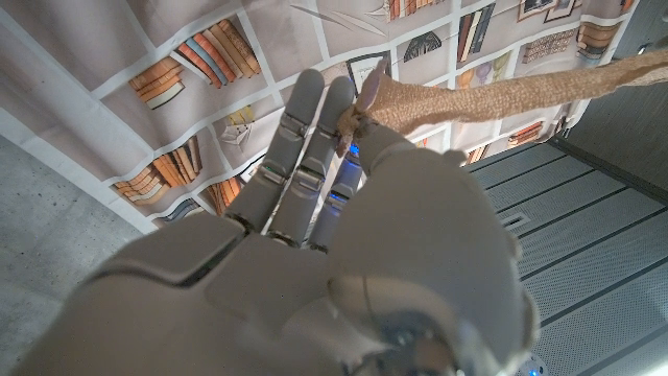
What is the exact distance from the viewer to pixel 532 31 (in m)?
0.669

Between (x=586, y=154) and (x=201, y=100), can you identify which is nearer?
(x=201, y=100)

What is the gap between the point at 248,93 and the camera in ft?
1.799

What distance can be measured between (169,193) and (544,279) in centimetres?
175.2

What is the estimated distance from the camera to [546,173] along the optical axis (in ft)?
5.588

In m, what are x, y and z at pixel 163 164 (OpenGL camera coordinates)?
(-0.467, 0.078, -0.621)

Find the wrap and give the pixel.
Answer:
(470, 99)

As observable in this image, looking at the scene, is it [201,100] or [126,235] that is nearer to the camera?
[201,100]

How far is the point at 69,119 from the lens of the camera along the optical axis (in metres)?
0.495

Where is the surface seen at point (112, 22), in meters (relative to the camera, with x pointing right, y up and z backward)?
(-0.418, 0.297, -0.430)

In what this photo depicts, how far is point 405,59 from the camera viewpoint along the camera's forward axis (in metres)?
0.619

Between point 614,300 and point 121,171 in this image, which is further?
point 614,300

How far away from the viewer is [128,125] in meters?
0.542

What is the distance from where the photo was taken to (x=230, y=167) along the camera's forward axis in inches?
25.07

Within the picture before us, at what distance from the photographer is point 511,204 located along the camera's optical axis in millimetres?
1589

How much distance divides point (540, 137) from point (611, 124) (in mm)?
1215

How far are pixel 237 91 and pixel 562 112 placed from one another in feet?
3.759

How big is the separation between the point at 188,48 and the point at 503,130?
101.1 cm
